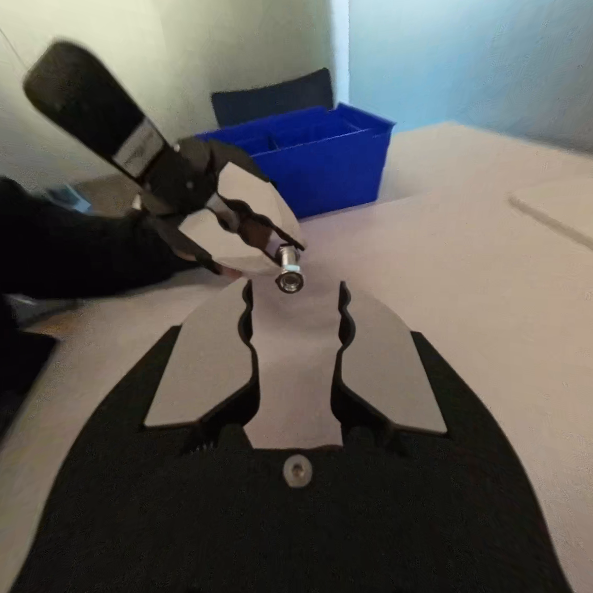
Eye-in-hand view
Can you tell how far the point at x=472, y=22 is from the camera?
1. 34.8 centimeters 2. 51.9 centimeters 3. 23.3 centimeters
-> 2
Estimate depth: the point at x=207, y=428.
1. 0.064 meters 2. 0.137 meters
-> 1
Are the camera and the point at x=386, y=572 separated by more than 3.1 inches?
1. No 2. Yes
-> 1
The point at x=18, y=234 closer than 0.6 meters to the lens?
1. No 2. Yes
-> 2
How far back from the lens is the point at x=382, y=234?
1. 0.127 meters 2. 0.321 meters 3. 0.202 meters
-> 2
